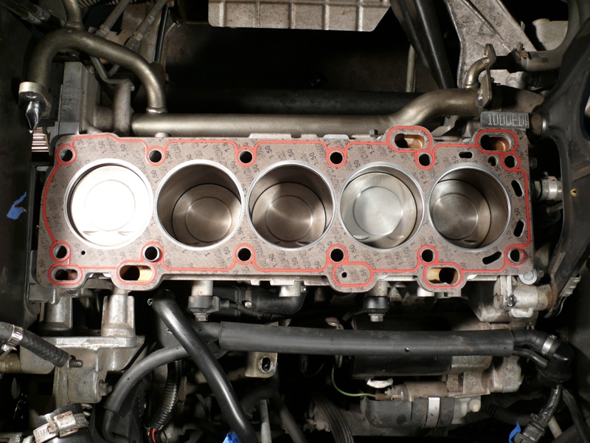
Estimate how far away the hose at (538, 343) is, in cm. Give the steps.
Endpoints: (511, 331), (559, 345)
Actual span ≈ 5.7 cm
Span in pixels = √((559 - 511)² + (345 - 331)²) = 50 px
Focal length ≈ 600 px
Depth = focal length · actual span / span in pixels = 600 · 5.7 / 50 = 68.4 cm
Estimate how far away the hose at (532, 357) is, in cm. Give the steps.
Endpoints: (513, 348), (547, 364)
Actual span ≈ 4.3 cm
Span in pixels = √((547 - 513)² + (364 - 348)²) = 38 px
Depth = focal length · actual span / span in pixels = 600 · 4.3 / 38 = 67.9 cm
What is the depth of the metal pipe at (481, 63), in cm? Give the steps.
Endpoints: (493, 46), (463, 87)
Actual span ≈ 5.6 cm
Span in pixels = √((493 - 463)² + (87 - 46)²) = 51 px
Depth = focal length · actual span / span in pixels = 600 · 5.6 / 51 = 65.9 cm
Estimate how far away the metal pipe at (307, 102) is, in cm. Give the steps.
Endpoints: (167, 101), (407, 102)
Actual span ≈ 34.5 cm
Span in pixels = √((407 - 167)² + (102 - 101)²) = 240 px
Depth = focal length · actual span / span in pixels = 600 · 34.5 / 240 = 86.2 cm
